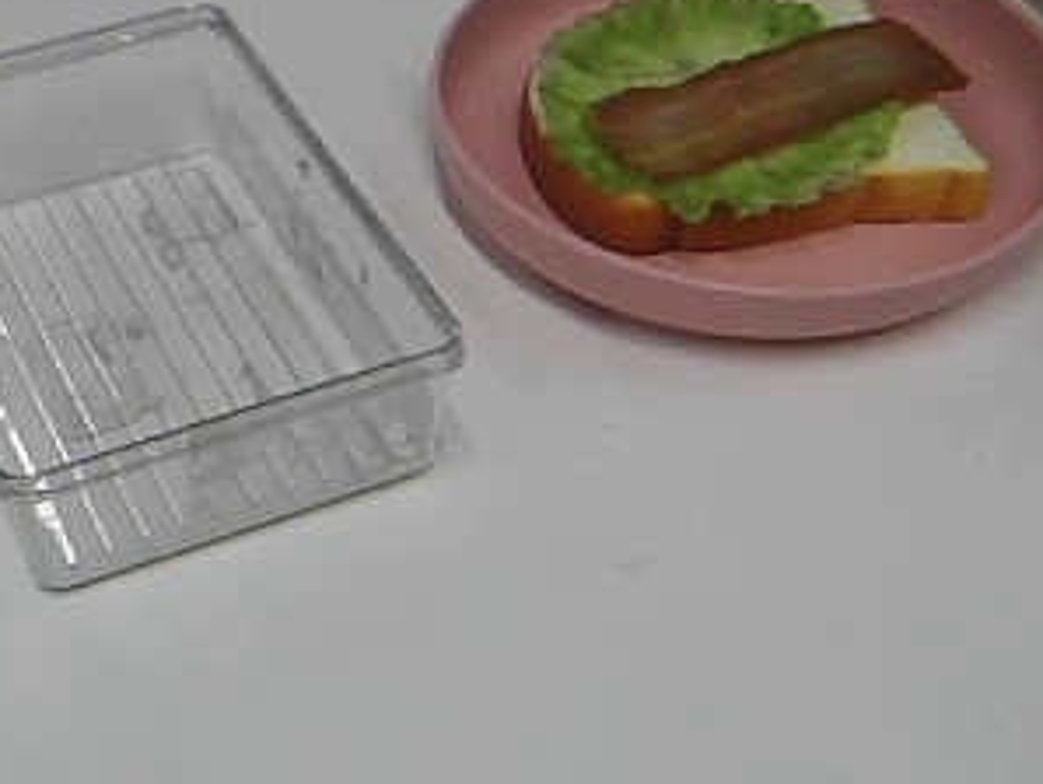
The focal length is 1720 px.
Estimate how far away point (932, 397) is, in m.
0.514
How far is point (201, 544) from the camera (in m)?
0.481
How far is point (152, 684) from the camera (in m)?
0.451
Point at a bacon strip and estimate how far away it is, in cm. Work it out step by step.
Position in the image: (778, 96)
Endpoints: (606, 147), (931, 49)
Apparent size = √((931 − 606)² + (147 − 49)²) = 339 px
Real size ≈ 11.6 cm
Distance from the camera = focal length × real size / apparent size = 1720 × 11.6 / 339 = 58.9 cm
